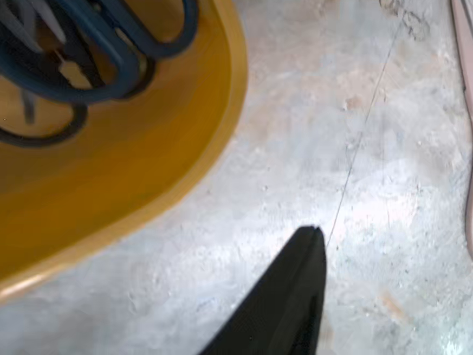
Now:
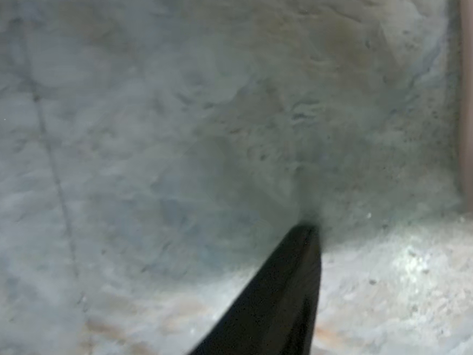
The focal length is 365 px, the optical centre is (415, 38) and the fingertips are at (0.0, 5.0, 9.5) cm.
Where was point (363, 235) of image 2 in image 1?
[428, 250]
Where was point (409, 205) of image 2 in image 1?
[446, 237]
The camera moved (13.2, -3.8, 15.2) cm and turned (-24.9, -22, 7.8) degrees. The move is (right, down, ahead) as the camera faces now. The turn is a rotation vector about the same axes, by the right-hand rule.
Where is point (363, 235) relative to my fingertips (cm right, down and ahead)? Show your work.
Same point in image 1: (428, 250)
Lens distortion: small
Without the rotation = (428, 250) rotated by (24.9, 22, -7.8) degrees = (585, 68)
Shift in x = 585 - 363 = 222 px
Pixels from centre = 585 - 415 = 170 px
Depth = (focal length * move right - pixels from centre * move ahead) / shift = (365 * 13.2 - 170 * 15.2) / 222 = (4818 - 2584) / 222 = 2234 / 222 = 10.1 cm
Right of the camera ≈ -1.4 cm
Down from the camera ≈ 5.1 cm
From the fingertips = (right, down, depth) - fingertips = (-1.4, 5.1, 10.1) - (0.0, 5.0, 9.5) = (-1.4, 0.1, 0.6) cm
Would the fingertips close on that exact spot? yes
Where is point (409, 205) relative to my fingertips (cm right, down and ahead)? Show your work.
Same point in image 1: (446, 237)
Lens distortion: small
Without the rotation = (446, 237) rotated by (24.9, 22, -7.8) degrees = (604, 57)
Shift in x = 604 - 409 = 195 px
Pixels from centre = 604 - 415 = 189 px
Depth = (focal length * move right - pixels from centre * move ahead) / shift = (365 * 13.2 - 189 * 15.2) / 195 = (4818 - 2872.8) / 195 = 1945.2 / 195 = 10.0 cm
Right of the camera ≈ -0.2 cm
Down from the camera ≈ 4.3 cm
From the fingertips = (right, down, depth) - fingertips = (-0.2, 4.3, 10.0) - (0.0, 5.0, 9.5) = (-0.2, -0.7, 0.5) cm
Would the fingertips close on that exact spot? maybe
